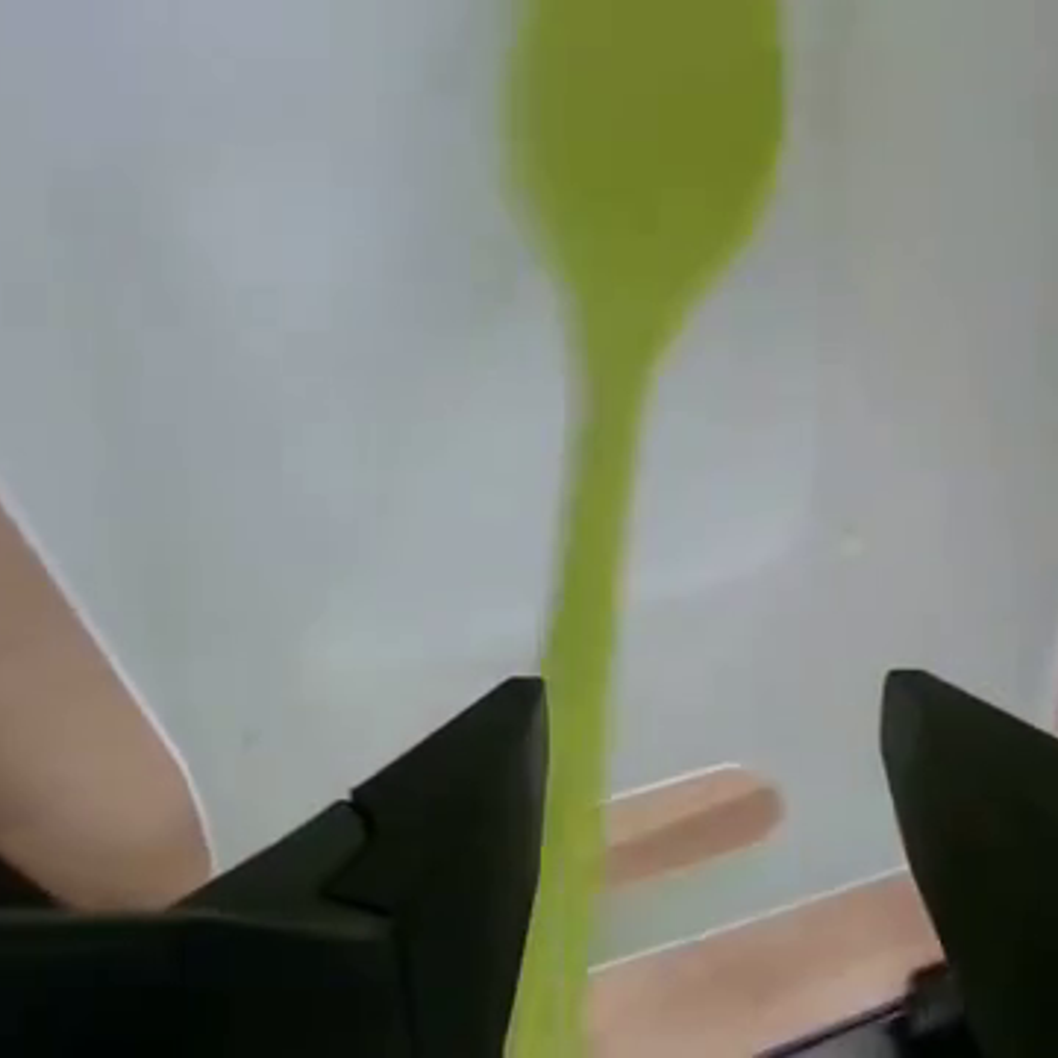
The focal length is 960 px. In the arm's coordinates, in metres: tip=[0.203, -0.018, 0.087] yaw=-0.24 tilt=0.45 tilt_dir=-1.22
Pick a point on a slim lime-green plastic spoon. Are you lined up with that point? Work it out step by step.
Slim lime-green plastic spoon: at (609, 412)
Where the gripper would land: (544, 321)
Offset right in the image: about 0.013 m
Offset up in the image: about -0.023 m
Image right, in the arm's axes = (cos(yaw), sin(yaw)) = (cos(-0.24), sin(-0.24)) = (0.971, -0.238)
Image up, in the arm's axes = (-sin(yaw), cos(yaw)) = (0.238, 0.971)
Move = offset right * image right + offset up * image up = 0.013 * (0.971, -0.238) + (-0.023) * (0.238, 0.971) = (0.007, -0.025) m
Goal = tip + move = (0.203, -0.018) + (0.007, -0.025) = (0.210, -0.043) m
Length of the move = sqrt(0.007^2 + (-0.025)^2) = 0.026 m
Lined up (within 0.02 m)? 0.026 >= 0.02, so no
